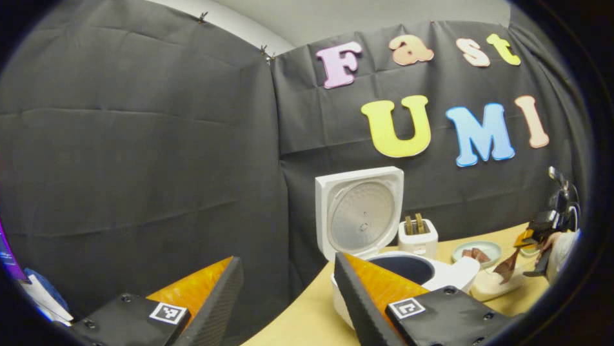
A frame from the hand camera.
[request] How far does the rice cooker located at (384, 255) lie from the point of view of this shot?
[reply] About 54.6 centimeters
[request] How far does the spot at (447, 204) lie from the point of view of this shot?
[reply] About 84.6 centimeters
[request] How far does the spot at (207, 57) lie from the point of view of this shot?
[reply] About 82.5 centimeters
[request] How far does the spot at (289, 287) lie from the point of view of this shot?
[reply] About 115.3 centimeters
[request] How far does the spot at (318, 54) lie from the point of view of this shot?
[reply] About 119.8 centimeters
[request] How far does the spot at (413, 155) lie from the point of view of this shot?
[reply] About 92.9 centimeters
